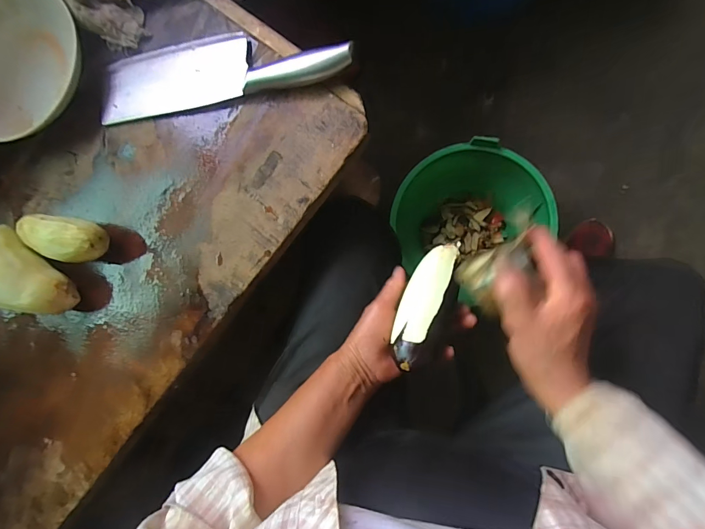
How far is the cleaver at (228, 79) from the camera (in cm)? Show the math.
Endpoints: (105, 95), (354, 42)
Real size ≈ 26.3 cm
Size in the image = √((354 - 105)² + (95 - 42)²) = 255 px
Focal length ≈ 370 px
Depth = focal length × real size / size in the image = 370 × 26.3 / 255 = 38.2 cm
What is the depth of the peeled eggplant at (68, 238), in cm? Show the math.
Endpoints: (15, 231), (109, 243)
Real size ≈ 10.0 cm
Size in the image = √((109 - 15)² + (243 - 231)²) = 95 px
Depth = focal length × real size / size in the image = 370 × 10.0 / 95 = 38.9 cm
